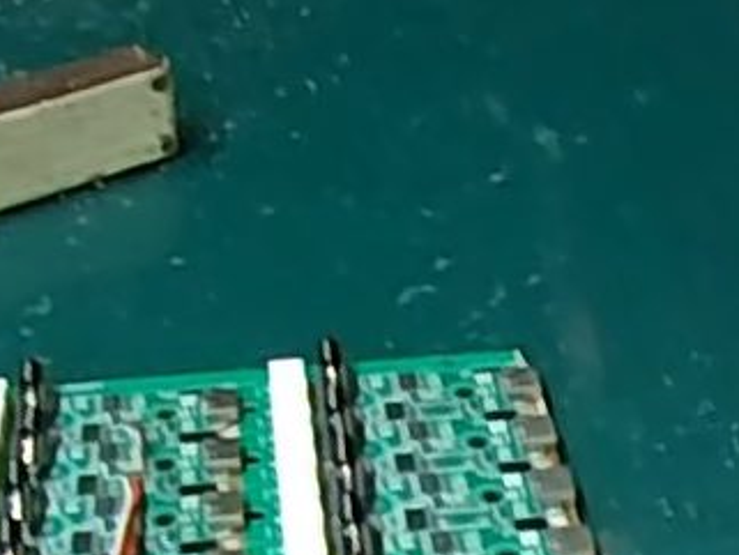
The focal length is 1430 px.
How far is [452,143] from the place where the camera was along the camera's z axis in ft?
1.308

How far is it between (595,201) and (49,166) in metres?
0.143

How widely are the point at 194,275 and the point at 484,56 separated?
5.36 inches

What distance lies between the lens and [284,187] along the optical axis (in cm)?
37.9

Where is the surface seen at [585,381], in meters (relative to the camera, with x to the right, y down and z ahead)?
(0.047, 0.023, 0.313)

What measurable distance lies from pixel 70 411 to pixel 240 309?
55 millimetres

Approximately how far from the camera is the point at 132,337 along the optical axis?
32.6 cm

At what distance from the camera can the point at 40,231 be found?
0.367m

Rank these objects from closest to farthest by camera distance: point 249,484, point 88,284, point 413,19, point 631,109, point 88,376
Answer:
point 249,484, point 88,376, point 88,284, point 631,109, point 413,19

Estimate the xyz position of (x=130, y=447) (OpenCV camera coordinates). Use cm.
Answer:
(-4.9, 3.5, 29.0)

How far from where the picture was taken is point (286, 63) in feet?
1.445

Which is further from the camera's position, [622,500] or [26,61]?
[26,61]

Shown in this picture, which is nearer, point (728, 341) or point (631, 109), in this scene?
point (728, 341)

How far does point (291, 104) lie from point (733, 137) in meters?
0.125

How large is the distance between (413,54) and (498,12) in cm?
4.0

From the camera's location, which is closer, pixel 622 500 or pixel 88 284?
pixel 622 500

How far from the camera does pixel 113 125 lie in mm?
377

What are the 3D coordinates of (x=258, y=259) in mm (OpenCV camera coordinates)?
(-27, -5, 354)

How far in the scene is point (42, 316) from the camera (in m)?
0.332

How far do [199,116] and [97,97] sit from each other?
44 millimetres

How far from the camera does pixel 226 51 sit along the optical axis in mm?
446

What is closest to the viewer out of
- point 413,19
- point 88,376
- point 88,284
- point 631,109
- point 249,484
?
point 249,484

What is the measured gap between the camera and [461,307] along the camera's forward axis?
335 millimetres
